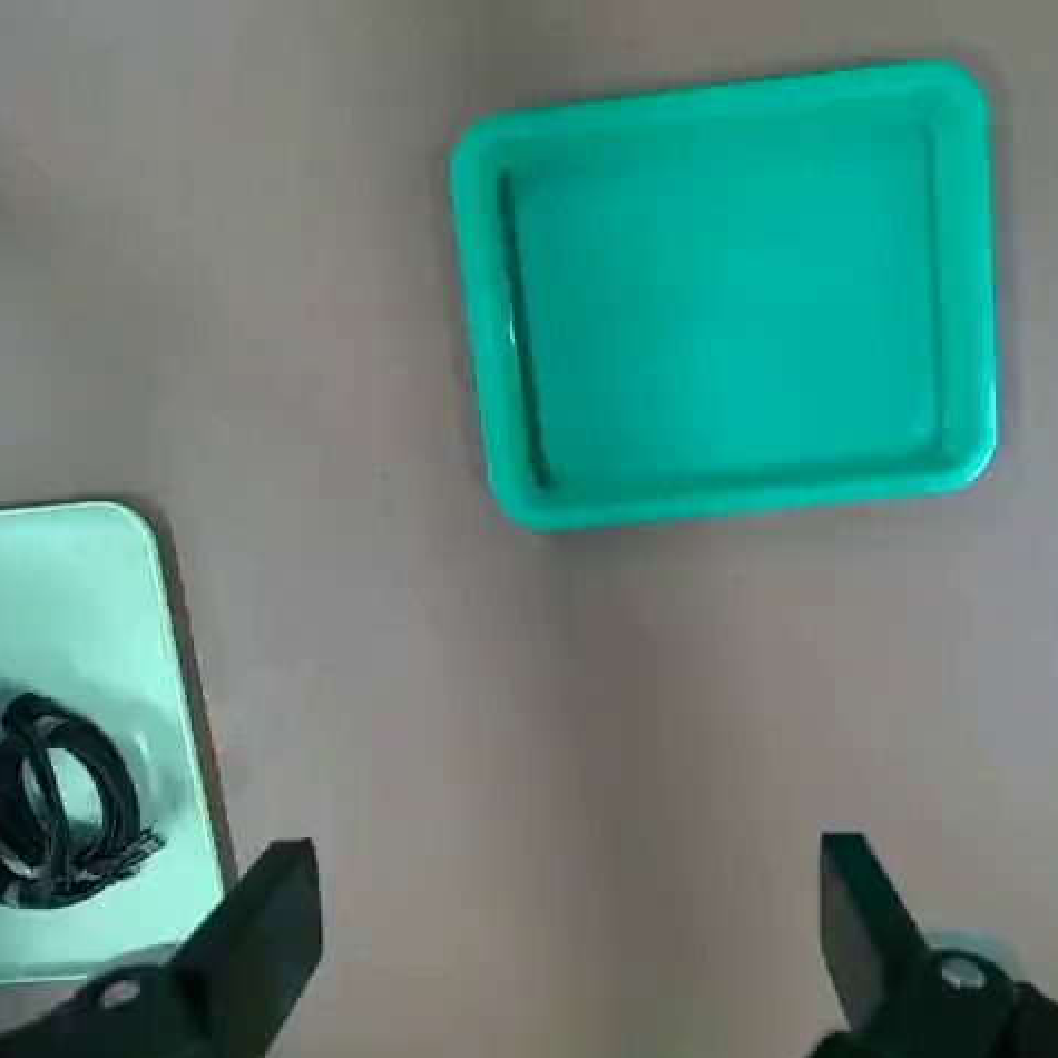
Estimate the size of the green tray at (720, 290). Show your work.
True span ≈ 33.7 cm
Edges: (467, 323), (995, 271)
Span in pixels = √((995 − 467)² + (323 − 271)²) = 531 px
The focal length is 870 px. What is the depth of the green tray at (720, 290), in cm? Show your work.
Depth = focal length × true span / span in pixels = 870 × 33.7 / 531 = 55.2 cm
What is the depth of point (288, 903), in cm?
12.7
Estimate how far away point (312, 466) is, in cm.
60.9
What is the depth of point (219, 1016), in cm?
10.6
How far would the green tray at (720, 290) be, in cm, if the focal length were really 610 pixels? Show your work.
Depth = focal length × true span / span in pixels = 610 × 33.7 / 531 = 38.7 cm
